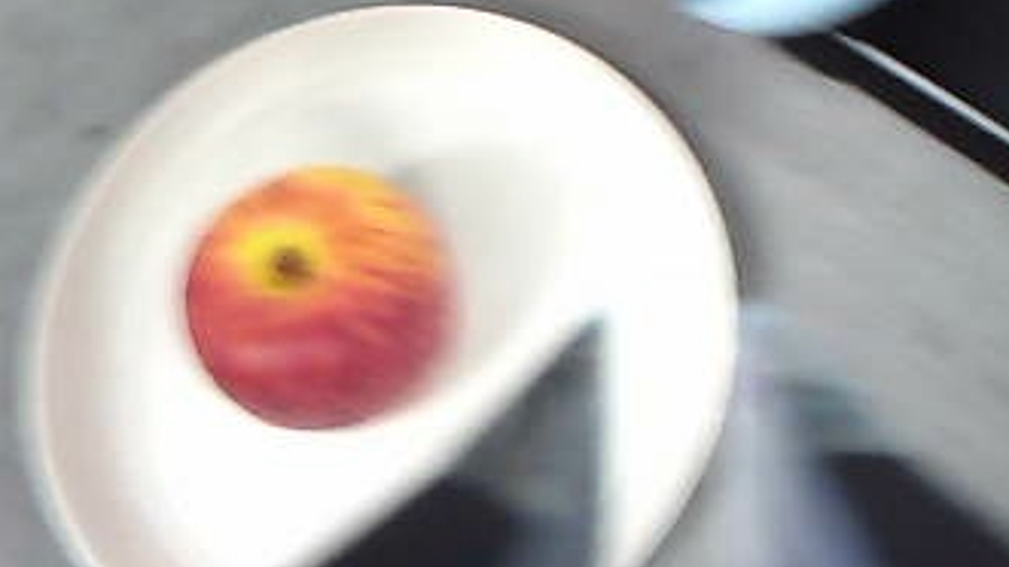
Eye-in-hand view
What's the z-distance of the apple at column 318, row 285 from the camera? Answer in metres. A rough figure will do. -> 0.36 m
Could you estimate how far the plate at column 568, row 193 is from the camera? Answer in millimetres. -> 429 mm
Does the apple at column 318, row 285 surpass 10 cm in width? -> No
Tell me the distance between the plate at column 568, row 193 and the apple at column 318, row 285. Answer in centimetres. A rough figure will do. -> 10 cm
